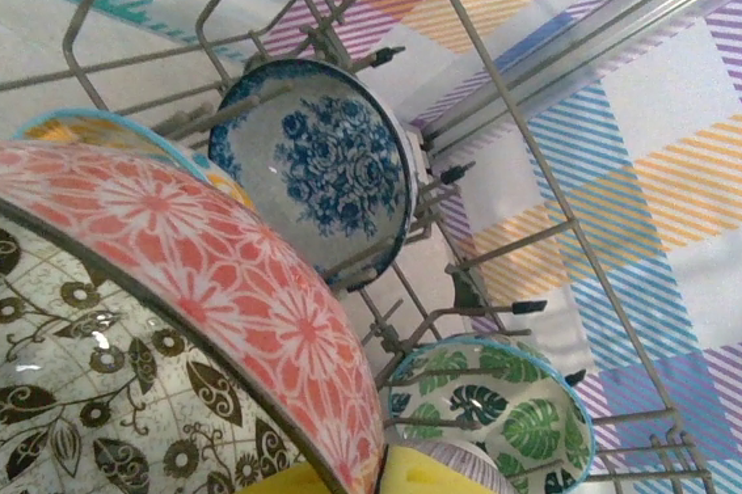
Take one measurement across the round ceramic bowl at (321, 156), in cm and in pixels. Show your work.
Real size: about 11.0 cm
Opposite edges: (241, 79), (403, 241)
Size in the image = sqrt((403 - 241)^2 + (241 - 79)^2) = 229 px
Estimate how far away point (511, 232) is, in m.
0.55
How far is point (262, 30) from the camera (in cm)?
38.8
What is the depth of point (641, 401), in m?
0.46
